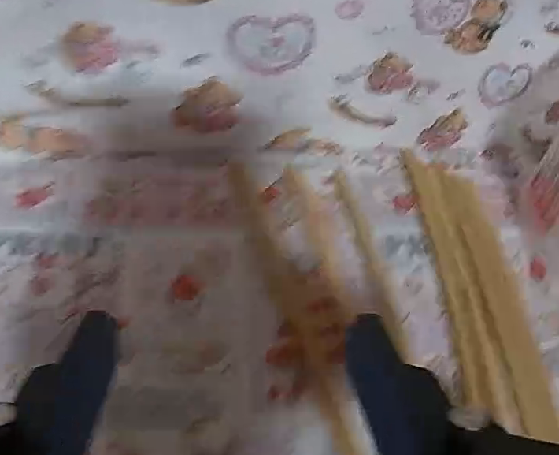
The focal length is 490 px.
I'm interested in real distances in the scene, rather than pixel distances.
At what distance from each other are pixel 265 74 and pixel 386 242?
93mm

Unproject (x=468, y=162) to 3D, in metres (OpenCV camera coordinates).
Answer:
(0.110, -0.036, 0.263)

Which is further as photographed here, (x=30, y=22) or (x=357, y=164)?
(x=357, y=164)

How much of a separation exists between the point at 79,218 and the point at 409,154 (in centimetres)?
17.2

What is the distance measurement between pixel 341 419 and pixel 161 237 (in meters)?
0.10

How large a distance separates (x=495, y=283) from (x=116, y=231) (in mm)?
175

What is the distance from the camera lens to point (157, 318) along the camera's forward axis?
0.18 meters

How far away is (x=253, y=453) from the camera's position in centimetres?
15.6

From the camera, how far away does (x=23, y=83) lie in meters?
0.17

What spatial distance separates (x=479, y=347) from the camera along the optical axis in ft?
0.63

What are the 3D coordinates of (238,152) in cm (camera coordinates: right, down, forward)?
(-2.0, -3.6, 23.3)

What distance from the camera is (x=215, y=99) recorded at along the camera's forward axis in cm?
20.4

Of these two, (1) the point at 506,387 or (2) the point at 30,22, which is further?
(1) the point at 506,387

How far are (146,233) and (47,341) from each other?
0.06 meters

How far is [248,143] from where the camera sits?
0.23 metres

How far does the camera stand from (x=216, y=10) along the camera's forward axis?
166mm

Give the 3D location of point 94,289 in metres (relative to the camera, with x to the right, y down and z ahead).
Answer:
(-0.072, 0.025, 0.179)

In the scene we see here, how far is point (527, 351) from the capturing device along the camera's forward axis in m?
0.20

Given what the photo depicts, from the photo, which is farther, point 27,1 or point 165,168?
point 165,168

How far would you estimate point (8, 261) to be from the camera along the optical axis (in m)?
0.18

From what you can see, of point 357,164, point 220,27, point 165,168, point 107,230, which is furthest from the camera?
point 357,164

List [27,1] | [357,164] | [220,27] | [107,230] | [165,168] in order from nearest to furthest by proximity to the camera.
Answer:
[27,1] < [220,27] < [107,230] < [165,168] < [357,164]

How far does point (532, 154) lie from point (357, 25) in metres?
0.12
